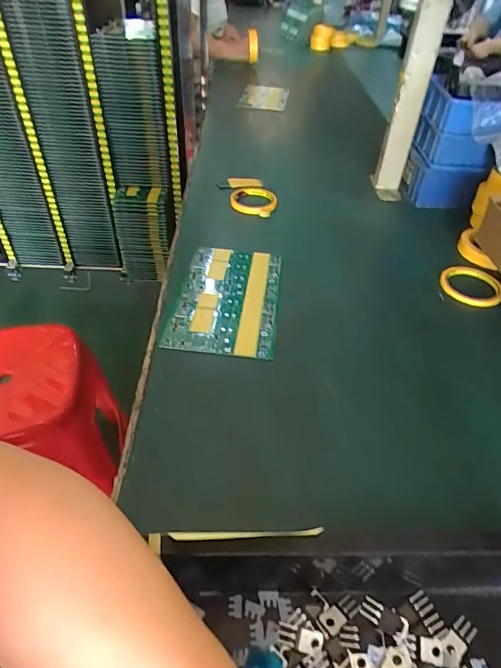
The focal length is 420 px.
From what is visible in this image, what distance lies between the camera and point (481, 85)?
2.566 ft

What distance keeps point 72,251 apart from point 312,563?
4.346ft

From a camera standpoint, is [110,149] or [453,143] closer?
[453,143]

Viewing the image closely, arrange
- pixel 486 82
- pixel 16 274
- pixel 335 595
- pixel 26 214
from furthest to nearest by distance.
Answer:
pixel 16 274 > pixel 26 214 > pixel 486 82 > pixel 335 595

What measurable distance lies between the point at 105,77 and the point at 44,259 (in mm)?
628

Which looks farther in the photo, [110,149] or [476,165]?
[110,149]

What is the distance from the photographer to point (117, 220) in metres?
1.26

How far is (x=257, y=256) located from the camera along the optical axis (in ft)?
2.29

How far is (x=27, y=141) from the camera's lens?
3.918ft

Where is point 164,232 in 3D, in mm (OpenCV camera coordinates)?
(-257, -302, 1259)

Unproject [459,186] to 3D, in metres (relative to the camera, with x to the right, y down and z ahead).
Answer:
(0.419, -0.296, 0.847)

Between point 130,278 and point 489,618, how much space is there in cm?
130.3

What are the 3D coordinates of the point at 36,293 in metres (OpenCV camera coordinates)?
(-0.884, -0.168, 1.748)

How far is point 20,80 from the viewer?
108.9 centimetres

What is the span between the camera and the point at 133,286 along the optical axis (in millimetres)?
1721

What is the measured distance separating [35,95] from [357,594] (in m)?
1.32

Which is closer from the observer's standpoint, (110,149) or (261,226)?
(261,226)

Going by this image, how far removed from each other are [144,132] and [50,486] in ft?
3.92

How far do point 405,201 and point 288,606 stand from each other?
0.83m

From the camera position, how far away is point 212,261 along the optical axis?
69.6 cm

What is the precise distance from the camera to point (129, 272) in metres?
1.41

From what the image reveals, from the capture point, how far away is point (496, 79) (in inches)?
30.29

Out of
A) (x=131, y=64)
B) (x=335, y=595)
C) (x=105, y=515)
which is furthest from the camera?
(x=131, y=64)
